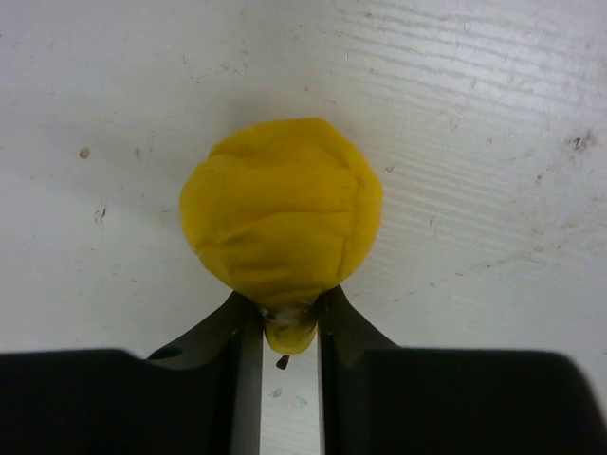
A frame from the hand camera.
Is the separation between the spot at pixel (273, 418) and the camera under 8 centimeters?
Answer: no
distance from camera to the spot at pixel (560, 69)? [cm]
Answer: roughly 13.2 centimeters
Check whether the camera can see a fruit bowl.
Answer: no
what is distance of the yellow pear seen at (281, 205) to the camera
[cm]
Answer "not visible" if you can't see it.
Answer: roughly 11.0 centimeters
